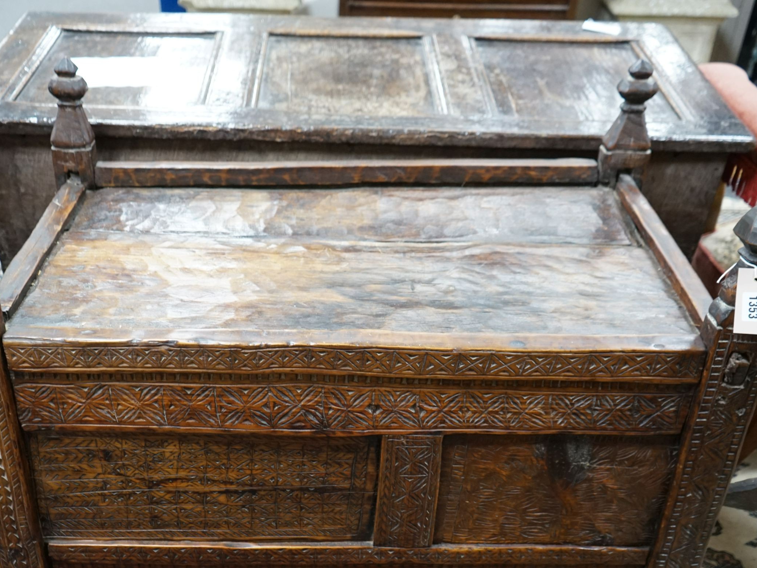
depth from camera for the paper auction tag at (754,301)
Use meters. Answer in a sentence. Relative to the camera, the paper auction tag at (754,301) sits at a depth of 1.361 m.
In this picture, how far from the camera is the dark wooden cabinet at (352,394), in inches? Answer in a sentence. Measured from the camera, the dark wooden cabinet at (352,394) is 57.6 in away.
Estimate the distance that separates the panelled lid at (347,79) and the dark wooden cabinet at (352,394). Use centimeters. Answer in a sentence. In the real scene, the panelled lid at (347,79) and the dark wooden cabinet at (352,394) are separated by 87.8 cm, point to point.
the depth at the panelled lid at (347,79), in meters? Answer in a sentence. Measured from the camera, the panelled lid at (347,79) is 2.154 m away.
